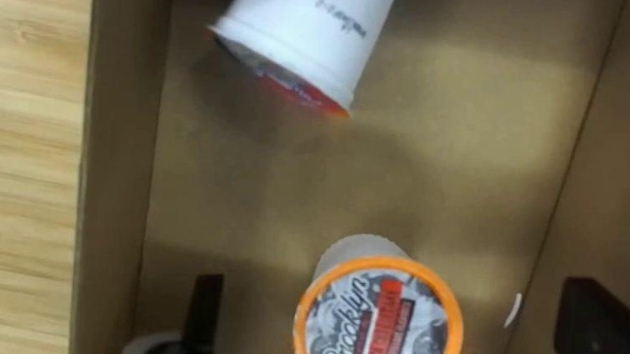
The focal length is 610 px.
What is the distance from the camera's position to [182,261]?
0.23 m

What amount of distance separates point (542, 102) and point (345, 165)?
2.70 inches

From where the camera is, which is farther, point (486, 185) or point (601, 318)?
point (486, 185)

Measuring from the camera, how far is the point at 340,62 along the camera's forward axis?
0.527ft

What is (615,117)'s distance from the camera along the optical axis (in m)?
0.19

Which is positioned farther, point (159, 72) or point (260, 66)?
point (159, 72)

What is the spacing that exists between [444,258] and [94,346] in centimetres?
12.5

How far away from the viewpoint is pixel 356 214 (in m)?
0.22

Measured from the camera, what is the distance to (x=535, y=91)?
21.1 centimetres

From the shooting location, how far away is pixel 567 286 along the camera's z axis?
0.515 feet

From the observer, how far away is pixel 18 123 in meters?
0.21

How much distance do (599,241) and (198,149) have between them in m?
0.13

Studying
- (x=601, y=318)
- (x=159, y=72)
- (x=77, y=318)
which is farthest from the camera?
(x=159, y=72)

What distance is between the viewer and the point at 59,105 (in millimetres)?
210

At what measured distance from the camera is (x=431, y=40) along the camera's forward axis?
0.678 ft

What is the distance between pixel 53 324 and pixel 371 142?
0.459 ft

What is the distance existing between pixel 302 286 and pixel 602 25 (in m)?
0.13

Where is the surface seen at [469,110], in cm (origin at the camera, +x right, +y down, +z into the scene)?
(5.2, -2.2, 21.3)

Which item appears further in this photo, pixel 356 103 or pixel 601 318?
pixel 356 103

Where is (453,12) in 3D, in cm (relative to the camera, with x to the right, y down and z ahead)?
(4.4, -5.3, 20.5)

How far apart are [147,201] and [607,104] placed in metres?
0.16

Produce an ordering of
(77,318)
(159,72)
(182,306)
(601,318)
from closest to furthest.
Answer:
(601,318) → (77,318) → (159,72) → (182,306)

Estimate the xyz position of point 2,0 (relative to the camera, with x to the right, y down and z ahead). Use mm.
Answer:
(-103, -58, 202)
